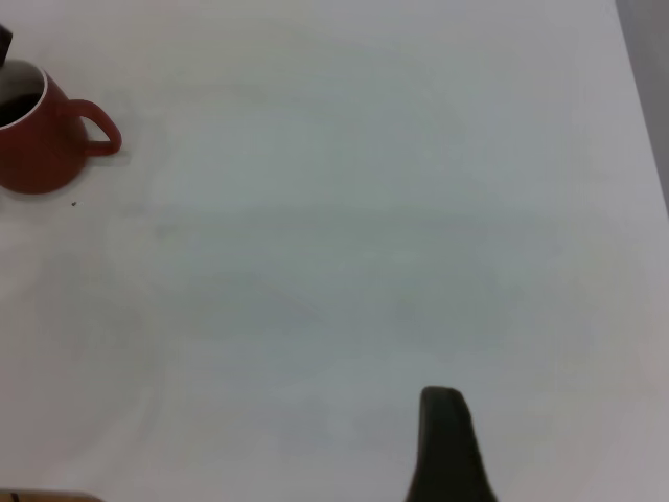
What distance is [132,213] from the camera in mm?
563

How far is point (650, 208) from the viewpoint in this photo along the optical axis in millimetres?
564

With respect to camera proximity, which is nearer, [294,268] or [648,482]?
[648,482]

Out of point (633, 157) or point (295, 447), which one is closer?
point (295, 447)

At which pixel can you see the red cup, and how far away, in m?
(37, 145), 0.530 m

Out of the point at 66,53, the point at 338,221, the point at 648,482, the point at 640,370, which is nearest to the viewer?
the point at 648,482

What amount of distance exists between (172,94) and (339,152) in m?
0.179

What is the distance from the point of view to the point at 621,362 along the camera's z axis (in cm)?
49.4

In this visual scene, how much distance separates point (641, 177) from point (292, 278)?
1.083ft

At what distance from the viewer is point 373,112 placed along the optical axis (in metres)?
0.621

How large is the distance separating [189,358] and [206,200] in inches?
5.87

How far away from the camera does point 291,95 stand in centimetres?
63.2

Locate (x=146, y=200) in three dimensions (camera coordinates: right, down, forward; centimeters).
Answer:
(-16.2, -5.0, 57.0)

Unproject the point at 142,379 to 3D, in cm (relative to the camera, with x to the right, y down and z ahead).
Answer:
(-14.2, 9.4, 48.8)

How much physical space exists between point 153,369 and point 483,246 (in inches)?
11.39

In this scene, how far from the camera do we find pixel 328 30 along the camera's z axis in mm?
677

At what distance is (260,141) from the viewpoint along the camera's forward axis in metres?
0.603

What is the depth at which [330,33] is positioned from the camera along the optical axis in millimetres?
675
